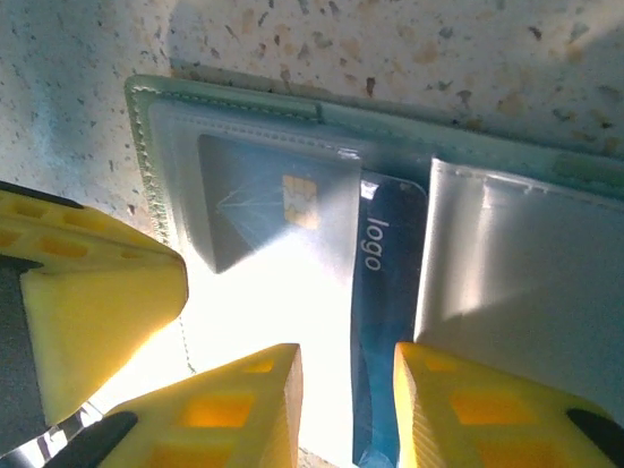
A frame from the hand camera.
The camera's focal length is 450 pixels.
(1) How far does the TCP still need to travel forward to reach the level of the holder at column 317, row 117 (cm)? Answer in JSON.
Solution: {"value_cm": 1.8}
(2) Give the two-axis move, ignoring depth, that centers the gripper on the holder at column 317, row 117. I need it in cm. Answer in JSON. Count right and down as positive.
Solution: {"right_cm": -0.6, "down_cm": -4.8}
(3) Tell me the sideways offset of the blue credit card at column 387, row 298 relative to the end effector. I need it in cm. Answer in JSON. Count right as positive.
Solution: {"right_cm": 0.8}
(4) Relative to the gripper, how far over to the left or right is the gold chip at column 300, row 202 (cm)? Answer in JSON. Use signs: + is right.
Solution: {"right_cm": -1.0}
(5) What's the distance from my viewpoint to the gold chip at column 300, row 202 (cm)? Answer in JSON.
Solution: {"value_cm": 9.2}
